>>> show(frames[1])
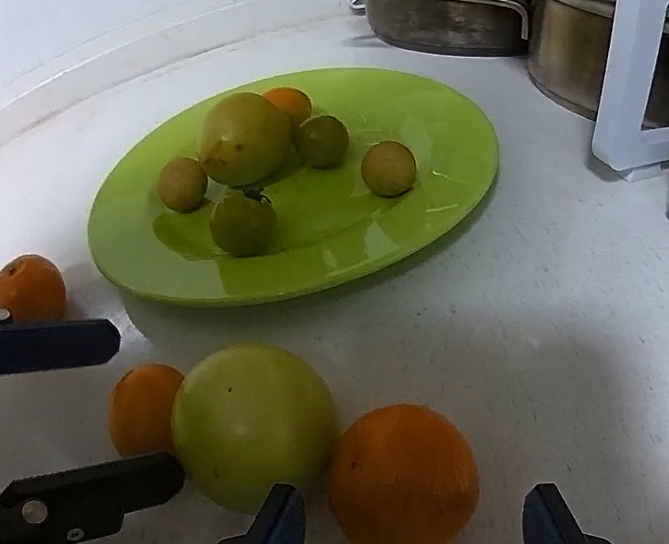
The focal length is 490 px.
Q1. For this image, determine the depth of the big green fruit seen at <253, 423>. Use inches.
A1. It's about 4.6 inches away.

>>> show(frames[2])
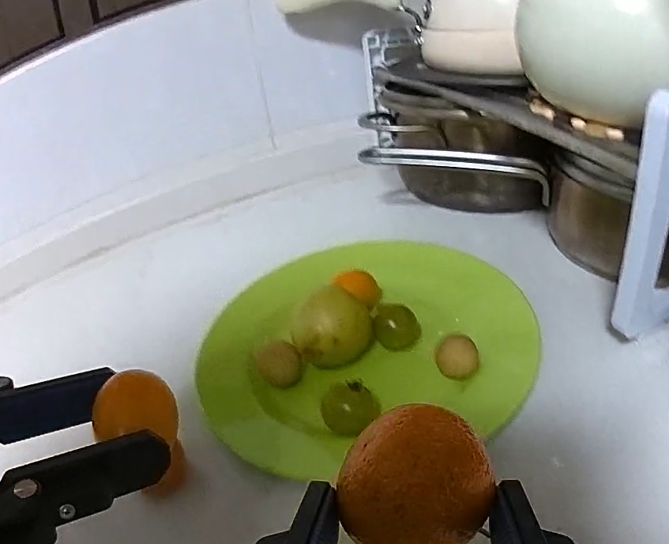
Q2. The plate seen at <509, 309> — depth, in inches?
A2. I'd estimate 11.9 inches.

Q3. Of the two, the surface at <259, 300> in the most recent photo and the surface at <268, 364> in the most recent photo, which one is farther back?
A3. The surface at <259, 300> in the most recent photo is the farther one.

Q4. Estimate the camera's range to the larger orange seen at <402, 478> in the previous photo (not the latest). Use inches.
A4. The depth is 4.1 inches.

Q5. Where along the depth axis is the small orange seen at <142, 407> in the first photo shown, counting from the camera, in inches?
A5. The small orange seen at <142, 407> in the first photo shown sits about 5.6 inches away.

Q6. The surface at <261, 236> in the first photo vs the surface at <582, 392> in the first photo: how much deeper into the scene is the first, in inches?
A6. It's 2.3 inches farther away.

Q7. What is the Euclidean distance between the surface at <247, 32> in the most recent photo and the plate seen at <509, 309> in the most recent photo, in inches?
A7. approx 16.4 inches

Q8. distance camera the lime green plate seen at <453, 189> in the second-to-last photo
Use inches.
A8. 8.3 inches, roughly.

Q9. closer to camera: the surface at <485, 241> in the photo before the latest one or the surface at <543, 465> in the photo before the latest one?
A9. Pretty sure it's the surface at <543, 465> in the photo before the latest one.

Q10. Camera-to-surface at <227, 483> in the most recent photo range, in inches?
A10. It's about 9.8 inches away.

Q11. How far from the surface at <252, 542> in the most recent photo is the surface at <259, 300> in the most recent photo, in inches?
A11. My estimate is 7.3 inches.

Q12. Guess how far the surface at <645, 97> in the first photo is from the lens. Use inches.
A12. The camera is 7.5 inches from the surface at <645, 97> in the first photo.

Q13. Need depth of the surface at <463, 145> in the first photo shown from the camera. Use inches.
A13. I'd say 9.4 inches.

